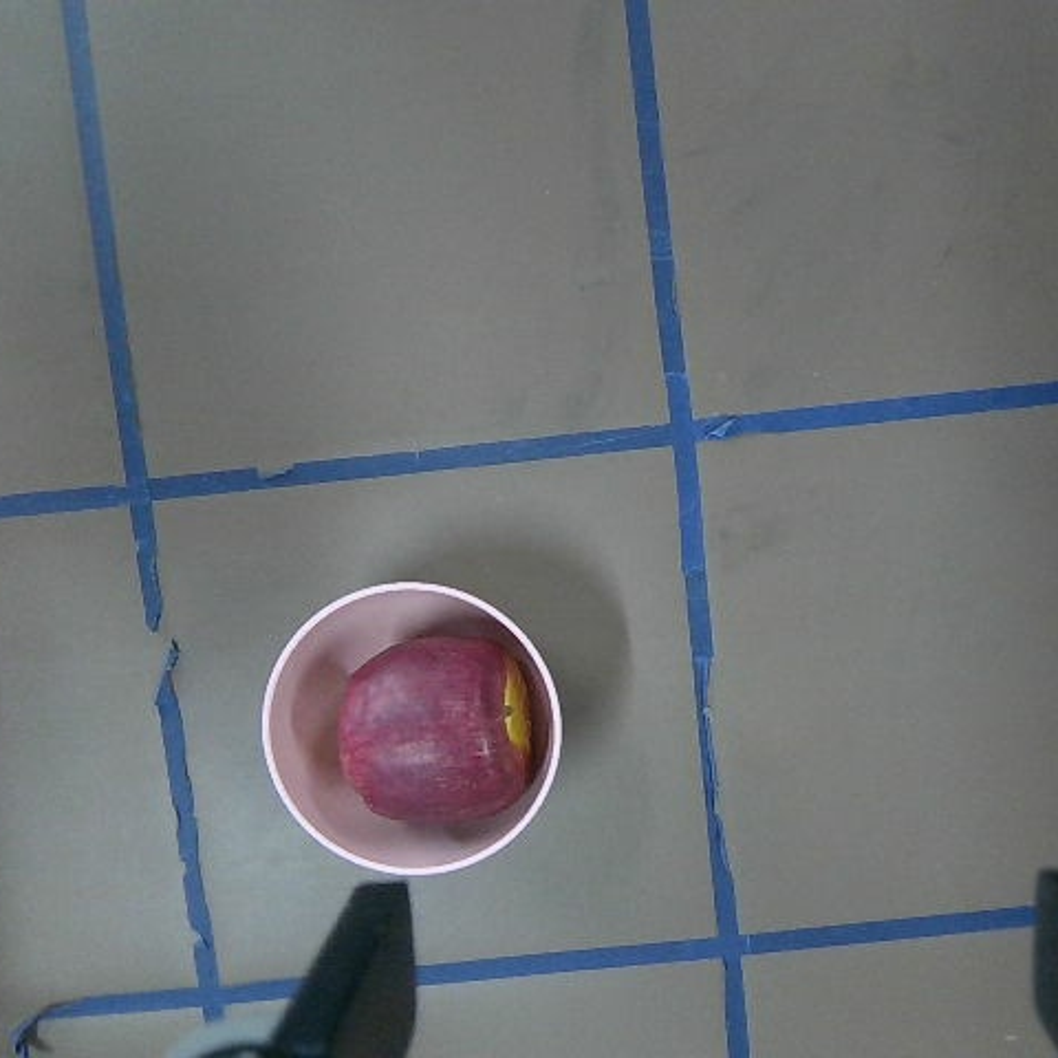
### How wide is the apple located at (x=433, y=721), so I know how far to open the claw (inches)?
2.9 in

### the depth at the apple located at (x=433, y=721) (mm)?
397 mm

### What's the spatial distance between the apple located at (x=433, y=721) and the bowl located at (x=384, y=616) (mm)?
66 mm

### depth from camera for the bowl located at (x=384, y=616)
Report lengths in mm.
442 mm

